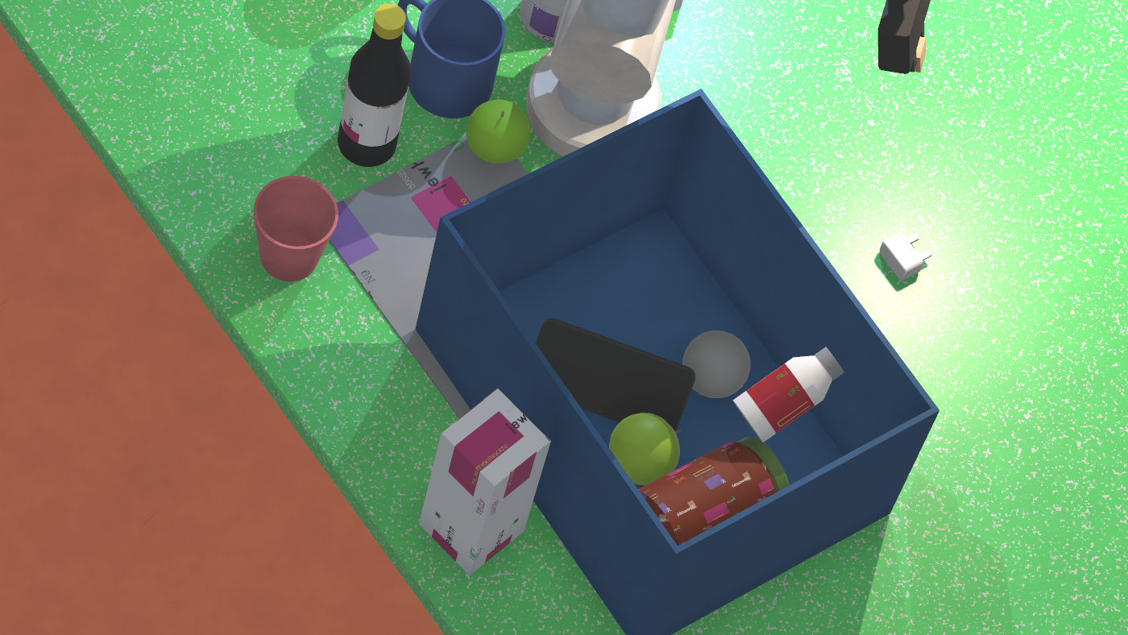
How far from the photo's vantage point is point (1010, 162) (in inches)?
162.08

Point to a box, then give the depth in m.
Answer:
(483, 481), 3.647 m

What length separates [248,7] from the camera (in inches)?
160.55

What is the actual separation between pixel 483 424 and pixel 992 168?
0.728 metres

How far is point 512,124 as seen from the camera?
13.067ft

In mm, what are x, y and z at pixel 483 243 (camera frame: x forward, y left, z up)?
(3828, 78, 71)

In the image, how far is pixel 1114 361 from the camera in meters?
4.019

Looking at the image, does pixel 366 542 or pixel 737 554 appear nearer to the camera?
pixel 737 554

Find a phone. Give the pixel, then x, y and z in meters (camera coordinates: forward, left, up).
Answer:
(615,374), at (3.879, -0.050, -0.055)

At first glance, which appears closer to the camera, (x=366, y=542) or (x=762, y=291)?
(x=762, y=291)

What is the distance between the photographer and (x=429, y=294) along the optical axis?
12.614 ft

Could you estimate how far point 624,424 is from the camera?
3.834m

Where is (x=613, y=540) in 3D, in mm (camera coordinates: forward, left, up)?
(3713, -46, -208)

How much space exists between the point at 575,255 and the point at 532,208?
0.556ft

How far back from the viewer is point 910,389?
372.5cm

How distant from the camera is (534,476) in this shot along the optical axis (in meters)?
3.714

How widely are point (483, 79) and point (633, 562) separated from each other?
0.576 m

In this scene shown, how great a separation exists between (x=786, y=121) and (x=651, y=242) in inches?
8.45

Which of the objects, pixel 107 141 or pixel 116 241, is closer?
pixel 107 141
